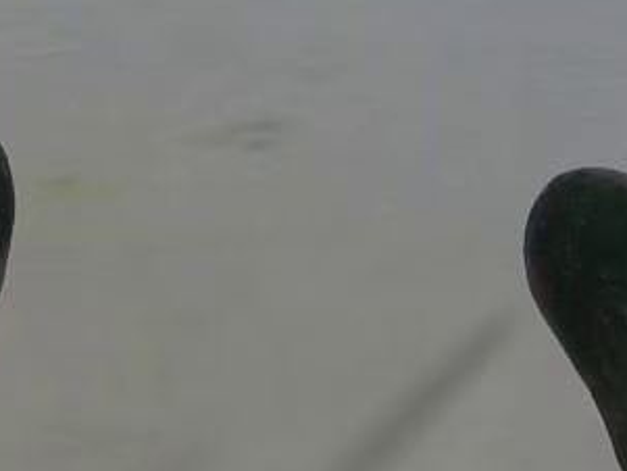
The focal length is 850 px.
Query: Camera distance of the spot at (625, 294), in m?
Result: 0.087 meters, roughly.
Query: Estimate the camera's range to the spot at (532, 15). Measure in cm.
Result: It's roughly 28.9 centimeters from the lens.
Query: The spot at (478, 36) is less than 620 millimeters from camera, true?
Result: Yep.
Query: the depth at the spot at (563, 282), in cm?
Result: About 9.9 centimeters.
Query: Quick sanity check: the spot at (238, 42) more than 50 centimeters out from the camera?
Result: Nope.
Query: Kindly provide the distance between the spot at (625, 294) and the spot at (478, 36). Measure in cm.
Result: They're about 21.8 centimeters apart.
